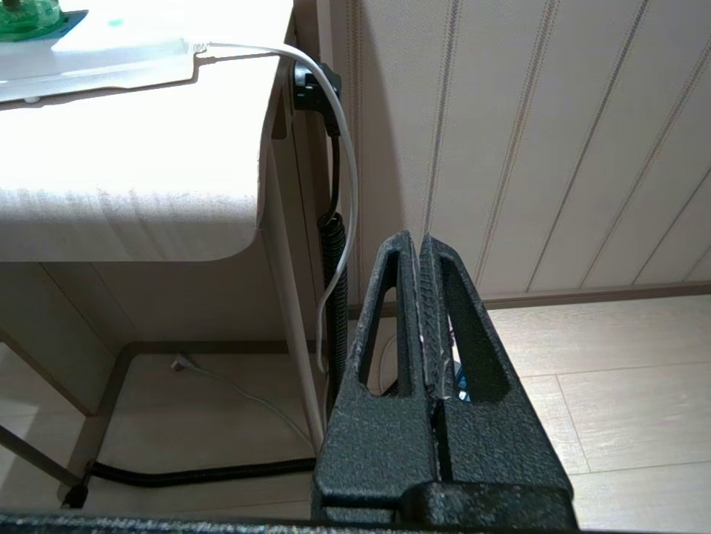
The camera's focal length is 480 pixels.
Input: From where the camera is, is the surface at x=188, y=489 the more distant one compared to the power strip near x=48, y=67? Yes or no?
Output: yes
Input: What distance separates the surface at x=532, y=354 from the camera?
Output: about 96.3 cm
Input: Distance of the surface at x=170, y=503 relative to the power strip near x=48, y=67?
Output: about 82.5 cm
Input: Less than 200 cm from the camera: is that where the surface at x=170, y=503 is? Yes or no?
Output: yes
